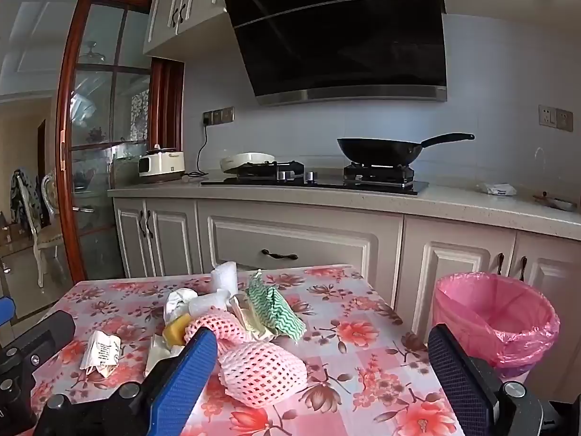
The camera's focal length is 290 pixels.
### Which would the camera see as farther away: the green patterned cloth or the white appliance at (165, 164)?
The white appliance sits farther back.

### Compute the norm of the vector from the white appliance at (165, 164) to the green patterned cloth at (273, 310).
Around 140 cm.

### the green patterned cloth, width
Best guess: 5 cm.

